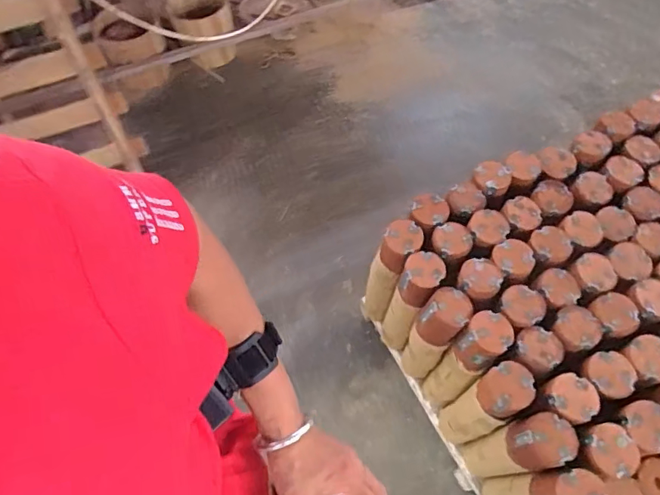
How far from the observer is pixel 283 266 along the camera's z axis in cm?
153.4

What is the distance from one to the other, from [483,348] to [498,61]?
149.5cm

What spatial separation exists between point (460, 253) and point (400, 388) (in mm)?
541

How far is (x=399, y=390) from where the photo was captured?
51.88 inches

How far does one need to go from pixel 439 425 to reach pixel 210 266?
970 mm

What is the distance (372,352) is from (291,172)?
2.388 feet

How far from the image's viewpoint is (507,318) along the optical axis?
87.2cm

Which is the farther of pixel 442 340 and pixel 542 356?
pixel 442 340

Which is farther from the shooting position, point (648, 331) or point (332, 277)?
point (332, 277)

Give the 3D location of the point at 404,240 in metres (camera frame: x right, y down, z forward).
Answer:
(0.151, -0.014, 0.948)

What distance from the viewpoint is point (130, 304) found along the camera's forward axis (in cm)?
22.6

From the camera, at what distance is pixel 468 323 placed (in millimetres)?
874

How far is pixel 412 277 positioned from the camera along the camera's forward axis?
911 mm

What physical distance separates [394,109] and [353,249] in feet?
2.176

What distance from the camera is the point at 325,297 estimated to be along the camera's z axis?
1473 mm

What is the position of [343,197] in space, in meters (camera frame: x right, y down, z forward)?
(0.048, -0.178, 1.680)

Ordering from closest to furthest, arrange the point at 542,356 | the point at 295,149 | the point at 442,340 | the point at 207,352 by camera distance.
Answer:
1. the point at 207,352
2. the point at 542,356
3. the point at 442,340
4. the point at 295,149

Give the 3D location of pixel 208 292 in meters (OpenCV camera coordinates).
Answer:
(-0.095, 0.035, 0.375)

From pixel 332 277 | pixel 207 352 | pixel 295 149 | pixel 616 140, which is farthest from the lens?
pixel 295 149

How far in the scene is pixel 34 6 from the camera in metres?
1.151

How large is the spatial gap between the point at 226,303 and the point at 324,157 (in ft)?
4.669

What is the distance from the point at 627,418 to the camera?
80.1cm

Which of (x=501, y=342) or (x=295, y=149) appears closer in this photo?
(x=501, y=342)
